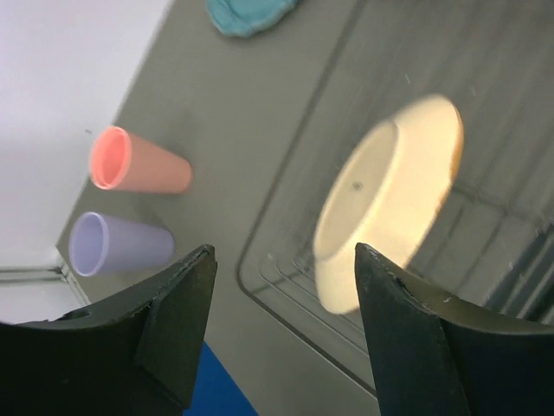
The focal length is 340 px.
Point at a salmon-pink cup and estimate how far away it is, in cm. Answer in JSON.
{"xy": [127, 162], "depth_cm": 43.7}
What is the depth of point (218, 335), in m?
0.487
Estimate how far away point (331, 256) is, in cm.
26.4
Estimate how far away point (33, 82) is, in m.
0.563
